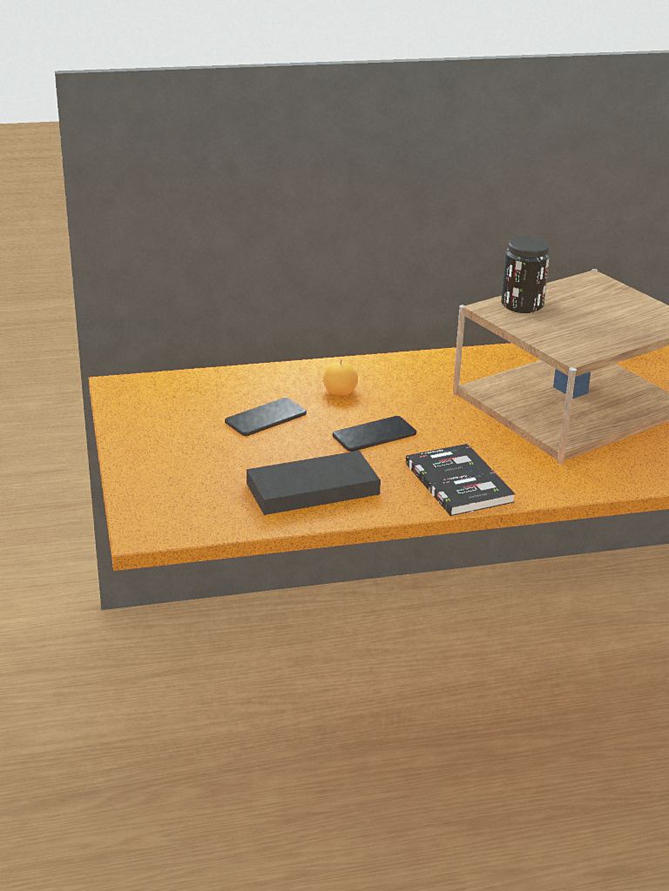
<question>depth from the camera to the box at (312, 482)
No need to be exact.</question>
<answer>7 ft</answer>
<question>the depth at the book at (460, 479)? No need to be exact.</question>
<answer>7 ft</answer>
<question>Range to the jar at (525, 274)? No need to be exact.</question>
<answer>8 ft</answer>
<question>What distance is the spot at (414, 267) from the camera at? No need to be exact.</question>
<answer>9 ft</answer>
